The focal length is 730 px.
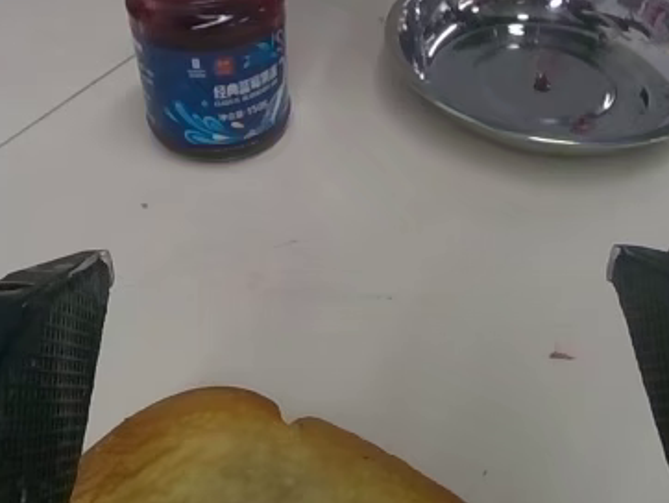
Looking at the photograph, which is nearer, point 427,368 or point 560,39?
point 427,368

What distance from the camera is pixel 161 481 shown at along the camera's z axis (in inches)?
6.89

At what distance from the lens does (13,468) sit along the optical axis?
0.228 ft

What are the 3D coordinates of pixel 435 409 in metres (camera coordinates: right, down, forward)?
(0.029, 0.045, 0.212)

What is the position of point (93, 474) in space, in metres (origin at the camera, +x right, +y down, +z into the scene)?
(-0.059, 0.054, 0.178)

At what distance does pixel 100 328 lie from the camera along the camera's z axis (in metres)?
0.10

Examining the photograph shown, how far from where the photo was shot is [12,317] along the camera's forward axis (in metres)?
0.07

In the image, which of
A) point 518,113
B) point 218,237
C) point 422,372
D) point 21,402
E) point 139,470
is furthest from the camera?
point 518,113

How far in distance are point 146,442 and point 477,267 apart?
0.12m

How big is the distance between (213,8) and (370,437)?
0.15m

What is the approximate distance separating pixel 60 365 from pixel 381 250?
7.09 inches

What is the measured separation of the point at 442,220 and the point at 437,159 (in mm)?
34

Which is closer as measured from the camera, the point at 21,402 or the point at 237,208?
the point at 21,402

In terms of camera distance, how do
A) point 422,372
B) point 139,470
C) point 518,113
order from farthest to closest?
point 518,113 → point 422,372 → point 139,470

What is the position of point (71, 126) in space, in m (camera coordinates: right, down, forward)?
(-0.113, -0.053, 0.306)

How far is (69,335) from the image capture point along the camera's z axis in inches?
3.44

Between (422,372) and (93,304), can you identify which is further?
(422,372)

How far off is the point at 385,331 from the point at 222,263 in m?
0.06

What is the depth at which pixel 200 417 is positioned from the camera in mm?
188

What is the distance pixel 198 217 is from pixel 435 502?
139 mm

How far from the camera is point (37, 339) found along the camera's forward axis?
76 millimetres

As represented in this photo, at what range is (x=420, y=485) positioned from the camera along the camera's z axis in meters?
0.18

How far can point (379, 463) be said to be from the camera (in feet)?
0.59
